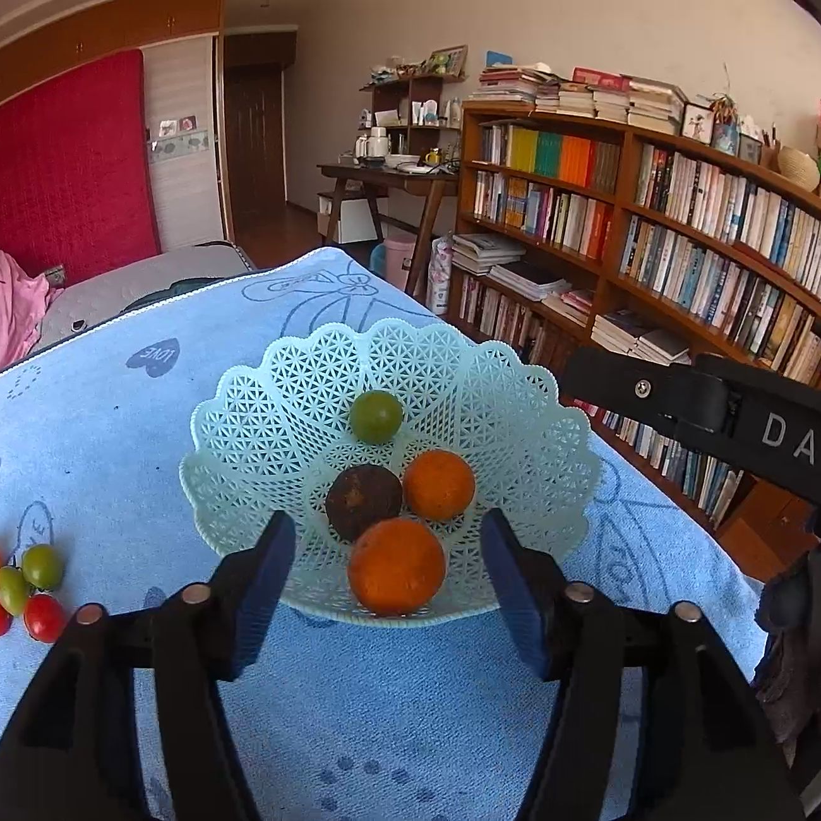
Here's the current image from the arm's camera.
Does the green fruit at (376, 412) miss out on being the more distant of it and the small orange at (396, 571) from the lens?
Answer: no
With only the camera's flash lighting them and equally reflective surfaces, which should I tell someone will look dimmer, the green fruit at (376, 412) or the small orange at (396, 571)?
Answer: the green fruit
